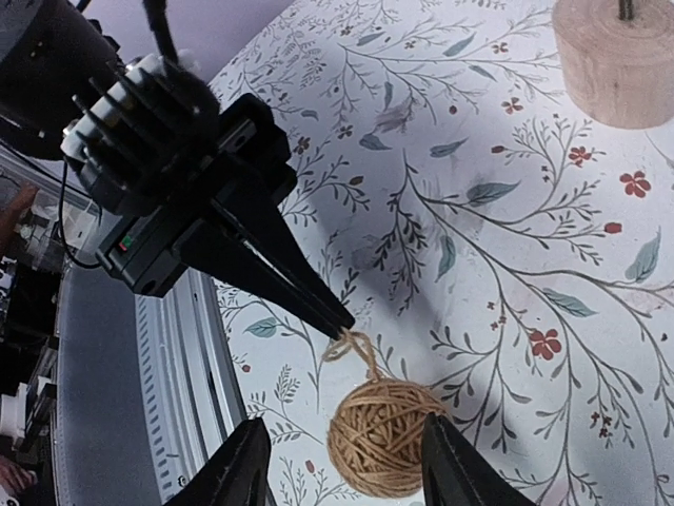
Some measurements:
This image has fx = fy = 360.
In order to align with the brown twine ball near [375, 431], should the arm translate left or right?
right
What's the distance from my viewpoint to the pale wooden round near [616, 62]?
~117 millimeters
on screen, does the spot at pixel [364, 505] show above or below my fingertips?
below
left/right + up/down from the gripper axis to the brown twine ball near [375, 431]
right by 12 millimeters, down by 24 millimeters
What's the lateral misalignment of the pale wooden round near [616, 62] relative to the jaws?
right by 129 millimeters
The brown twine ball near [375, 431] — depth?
~121 millimeters
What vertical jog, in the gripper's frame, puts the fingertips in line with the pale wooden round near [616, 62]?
up by 117 millimeters
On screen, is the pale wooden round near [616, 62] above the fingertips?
yes
